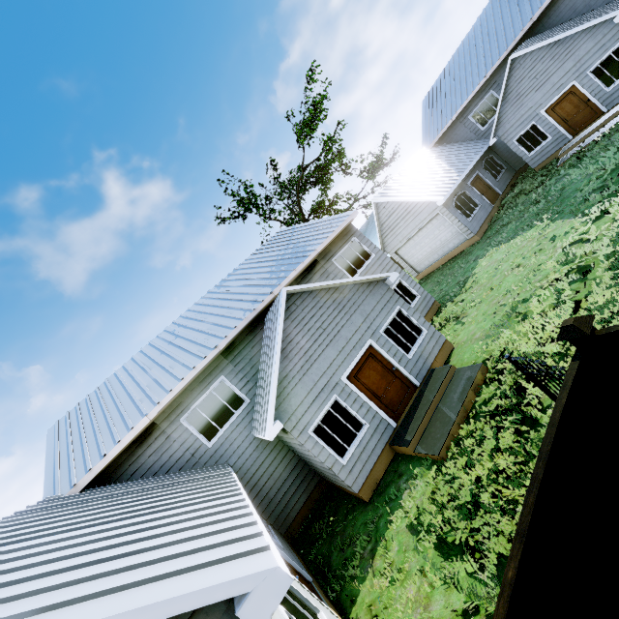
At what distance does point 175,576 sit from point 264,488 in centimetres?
821

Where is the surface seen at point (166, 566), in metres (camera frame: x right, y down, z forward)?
(-1.53, 2.76, 3.32)

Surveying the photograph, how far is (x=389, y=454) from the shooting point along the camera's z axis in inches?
360

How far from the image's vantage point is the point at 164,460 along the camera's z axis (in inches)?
391

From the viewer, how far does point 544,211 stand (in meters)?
13.7

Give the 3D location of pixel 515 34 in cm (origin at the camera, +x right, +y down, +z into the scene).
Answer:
(1149, -1538, 1730)

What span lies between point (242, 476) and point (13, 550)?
6.67m

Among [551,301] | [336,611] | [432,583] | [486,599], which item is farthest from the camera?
[551,301]

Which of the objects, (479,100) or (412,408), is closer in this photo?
(412,408)

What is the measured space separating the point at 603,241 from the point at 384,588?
35.1 feet

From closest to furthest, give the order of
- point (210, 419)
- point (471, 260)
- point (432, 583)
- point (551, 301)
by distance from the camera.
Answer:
1. point (432, 583)
2. point (551, 301)
3. point (210, 419)
4. point (471, 260)

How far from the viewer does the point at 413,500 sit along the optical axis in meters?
7.30

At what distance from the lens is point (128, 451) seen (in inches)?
383

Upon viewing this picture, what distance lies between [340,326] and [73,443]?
1016 centimetres

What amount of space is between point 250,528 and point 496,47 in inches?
1039

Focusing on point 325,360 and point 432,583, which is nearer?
point 432,583

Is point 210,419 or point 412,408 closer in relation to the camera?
point 412,408

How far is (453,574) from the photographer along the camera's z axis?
5.27 m

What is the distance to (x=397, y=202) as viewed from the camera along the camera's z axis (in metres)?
20.2

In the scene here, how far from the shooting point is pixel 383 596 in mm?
5902

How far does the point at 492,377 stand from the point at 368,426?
3681 millimetres

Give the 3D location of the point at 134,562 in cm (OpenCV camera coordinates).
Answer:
(-192, 279, 341)

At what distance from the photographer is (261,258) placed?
1697 cm
